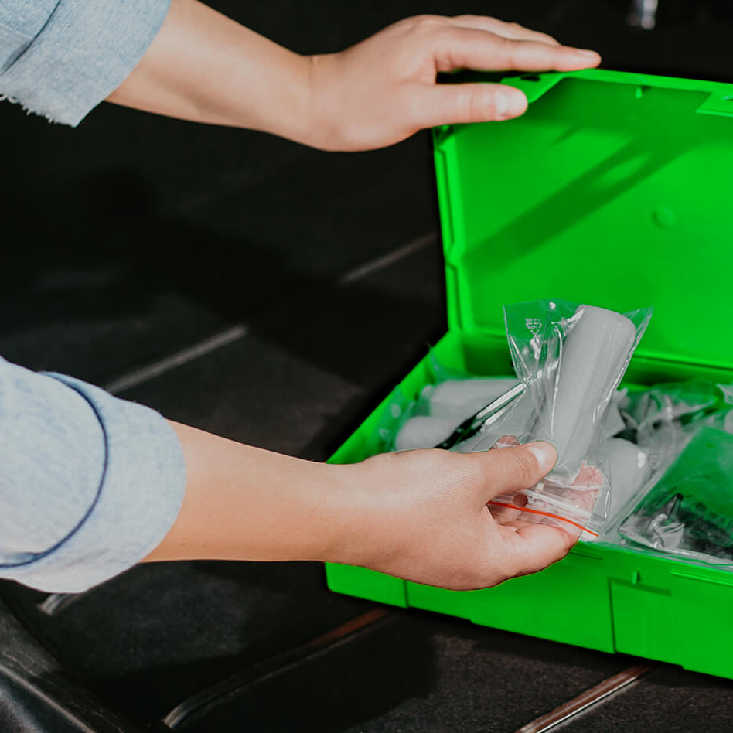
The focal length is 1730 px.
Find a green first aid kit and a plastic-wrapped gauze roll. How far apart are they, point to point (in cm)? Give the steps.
Green first aid kit: at (718, 301), depth: about 103.9 cm
Plastic-wrapped gauze roll: at (585, 383), depth: about 91.9 cm
Difference across the image: about 9.3 cm
Depth difference = 103.9 - 91.9 = 12.0 cm
Distance = sqrt(difference across the image^2 + depth difference^2) = sqrt(9.3^2 + 12.0^2) = 15.2 cm
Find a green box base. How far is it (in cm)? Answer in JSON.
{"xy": [655, 581], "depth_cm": 89.3}
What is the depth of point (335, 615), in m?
1.006
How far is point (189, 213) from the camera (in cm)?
134.6
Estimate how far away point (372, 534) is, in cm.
72.5
